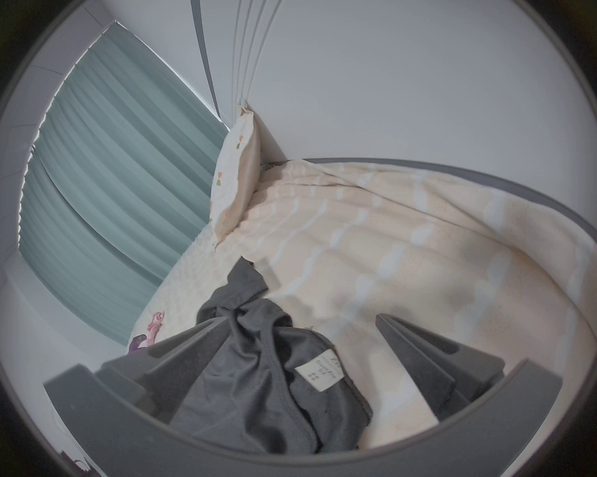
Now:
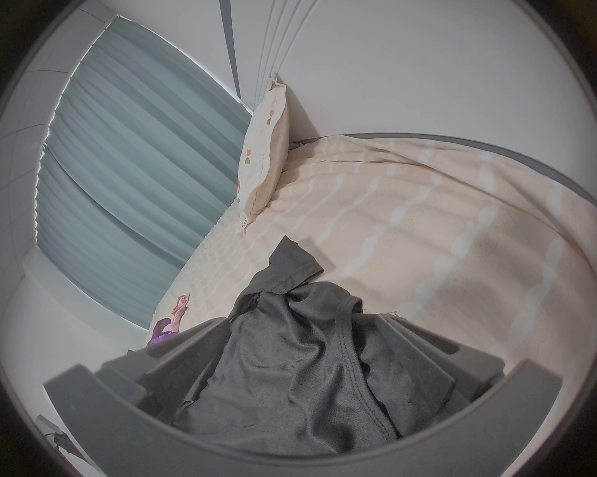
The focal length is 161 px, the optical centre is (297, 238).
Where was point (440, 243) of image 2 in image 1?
[367, 263]
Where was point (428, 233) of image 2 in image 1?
[358, 253]
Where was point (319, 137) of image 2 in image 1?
[286, 160]
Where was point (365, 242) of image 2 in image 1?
[306, 262]
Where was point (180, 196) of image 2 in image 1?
[159, 212]
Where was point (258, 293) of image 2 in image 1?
[215, 308]
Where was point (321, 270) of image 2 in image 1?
[266, 288]
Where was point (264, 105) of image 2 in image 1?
[235, 130]
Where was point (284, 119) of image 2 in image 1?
[253, 144]
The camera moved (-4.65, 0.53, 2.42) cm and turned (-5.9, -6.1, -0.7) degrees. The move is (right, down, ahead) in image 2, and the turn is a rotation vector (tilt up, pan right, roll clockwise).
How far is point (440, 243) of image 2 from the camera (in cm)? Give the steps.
Same point in image 1: (367, 263)
Lens distortion: too large to triangulate
Depth ~ 11.6 cm
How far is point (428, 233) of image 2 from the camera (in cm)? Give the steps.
Same point in image 1: (358, 253)
Lens distortion: too large to triangulate
Depth ~ 12.8 cm
